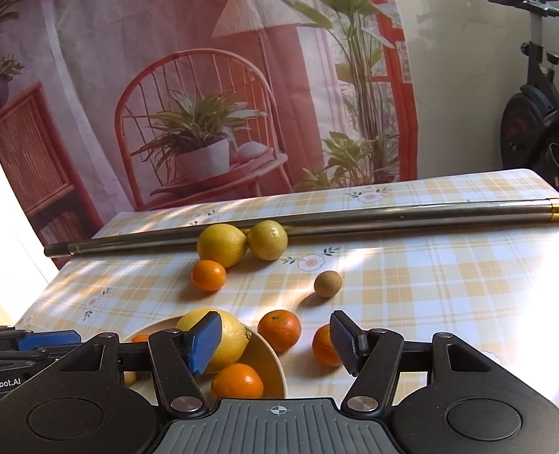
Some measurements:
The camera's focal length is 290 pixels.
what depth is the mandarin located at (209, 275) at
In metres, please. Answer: That's 0.324 metres.
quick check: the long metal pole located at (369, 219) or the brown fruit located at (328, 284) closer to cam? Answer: The brown fruit, it seems.
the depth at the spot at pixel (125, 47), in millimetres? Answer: Roughly 538 millimetres.
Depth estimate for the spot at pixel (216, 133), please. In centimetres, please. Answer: The depth is 71.6 centimetres.
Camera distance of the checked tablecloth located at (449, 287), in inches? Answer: Somewhere near 10.0 inches.
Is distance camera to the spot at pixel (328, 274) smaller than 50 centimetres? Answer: Yes
